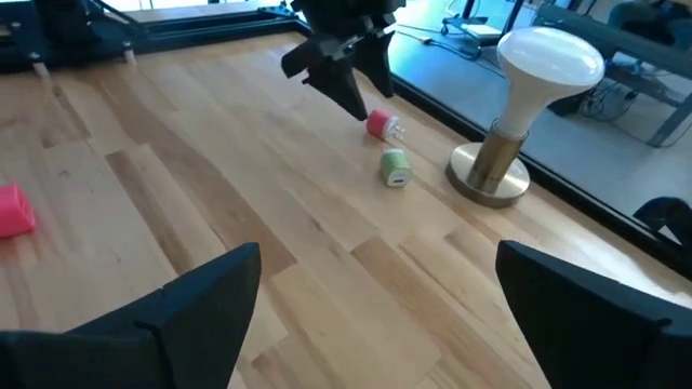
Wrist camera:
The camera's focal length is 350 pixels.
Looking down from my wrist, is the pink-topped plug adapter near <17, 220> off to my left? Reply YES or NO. YES.
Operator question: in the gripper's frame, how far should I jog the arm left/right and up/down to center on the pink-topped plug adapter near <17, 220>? 286 mm to the left / 65 mm down.
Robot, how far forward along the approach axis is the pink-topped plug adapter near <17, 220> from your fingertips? ~161 mm.
